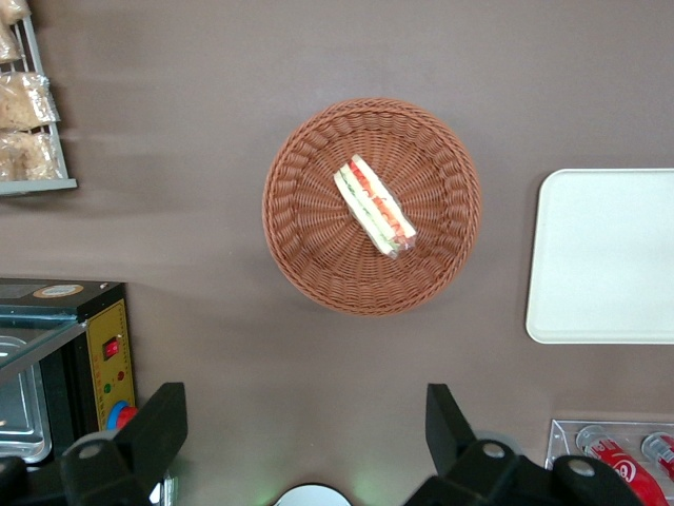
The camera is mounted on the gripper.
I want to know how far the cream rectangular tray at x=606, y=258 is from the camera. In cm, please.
About 60.6 centimeters

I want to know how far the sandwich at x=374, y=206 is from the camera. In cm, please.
About 50.6 centimeters

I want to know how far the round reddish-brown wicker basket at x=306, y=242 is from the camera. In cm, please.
About 60.0 centimeters

